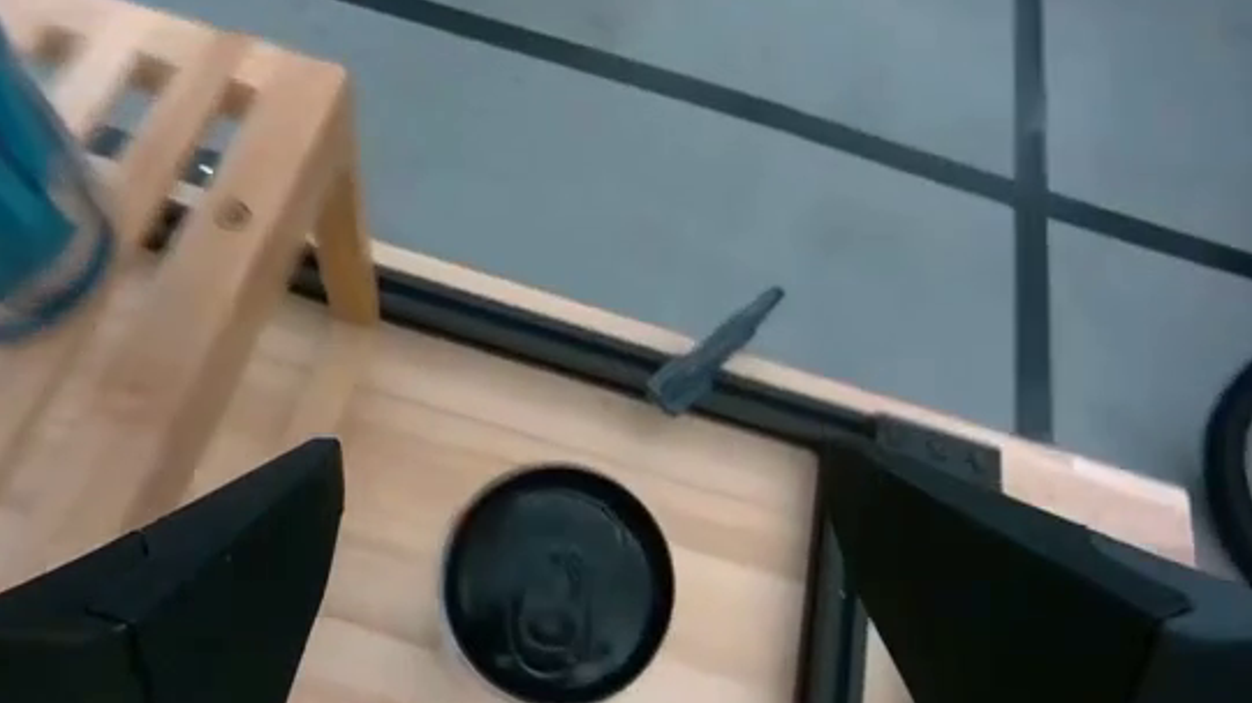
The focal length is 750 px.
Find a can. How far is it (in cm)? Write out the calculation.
Position in the image: (556, 570)
Edges: (443, 587), (674, 587)
Apparent size = 674 − 443 = 231 px
Real size ≈ 5.9 cm
Depth = focal length × real size ÷ apparent size = 750 × 5.9 ÷ 231 = 19.2 cm
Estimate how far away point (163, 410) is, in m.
0.17
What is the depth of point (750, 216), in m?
1.45
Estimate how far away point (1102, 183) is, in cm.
161.6
